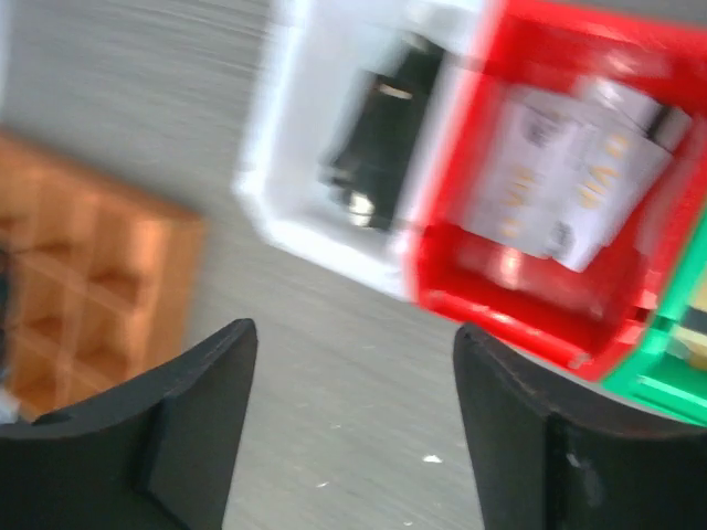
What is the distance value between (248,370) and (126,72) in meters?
0.42

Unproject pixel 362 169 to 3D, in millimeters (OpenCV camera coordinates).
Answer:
(7, -70, 352)

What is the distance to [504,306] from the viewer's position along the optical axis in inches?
11.52

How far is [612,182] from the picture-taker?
28.4 centimetres

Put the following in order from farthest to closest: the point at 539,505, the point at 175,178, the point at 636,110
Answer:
the point at 175,178
the point at 636,110
the point at 539,505

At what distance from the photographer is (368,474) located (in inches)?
15.31

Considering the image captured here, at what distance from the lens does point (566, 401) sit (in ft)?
0.26

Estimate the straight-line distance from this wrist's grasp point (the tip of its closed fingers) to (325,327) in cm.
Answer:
24.4

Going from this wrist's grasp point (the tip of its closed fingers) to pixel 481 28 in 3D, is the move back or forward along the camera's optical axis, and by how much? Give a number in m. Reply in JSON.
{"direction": "forward", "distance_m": 0.093}

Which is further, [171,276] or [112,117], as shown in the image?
[112,117]

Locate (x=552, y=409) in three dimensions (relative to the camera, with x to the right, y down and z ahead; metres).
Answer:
(0.032, 0.023, 0.077)

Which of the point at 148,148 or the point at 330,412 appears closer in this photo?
the point at 330,412

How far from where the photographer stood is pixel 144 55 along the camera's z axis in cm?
44.1

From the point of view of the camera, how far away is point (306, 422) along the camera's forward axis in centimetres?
40.9

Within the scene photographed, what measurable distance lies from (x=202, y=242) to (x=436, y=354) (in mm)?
230

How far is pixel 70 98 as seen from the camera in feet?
1.61

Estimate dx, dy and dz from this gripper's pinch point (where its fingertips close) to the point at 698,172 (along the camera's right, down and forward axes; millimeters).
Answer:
(157, -62, 63)

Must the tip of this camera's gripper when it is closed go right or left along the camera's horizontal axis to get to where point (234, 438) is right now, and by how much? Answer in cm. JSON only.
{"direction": "left", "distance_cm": 3.0}

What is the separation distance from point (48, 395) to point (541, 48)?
0.57 metres

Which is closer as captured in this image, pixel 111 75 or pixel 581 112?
pixel 581 112

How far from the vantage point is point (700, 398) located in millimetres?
245

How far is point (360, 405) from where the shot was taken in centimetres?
38.5

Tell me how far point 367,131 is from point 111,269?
0.29m

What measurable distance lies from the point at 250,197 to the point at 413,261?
0.391 feet

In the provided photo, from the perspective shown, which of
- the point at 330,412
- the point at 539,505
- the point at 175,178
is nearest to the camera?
the point at 539,505

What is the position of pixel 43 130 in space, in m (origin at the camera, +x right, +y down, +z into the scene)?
(-0.331, -0.143, 0.513)

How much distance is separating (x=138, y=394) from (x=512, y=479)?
72 millimetres
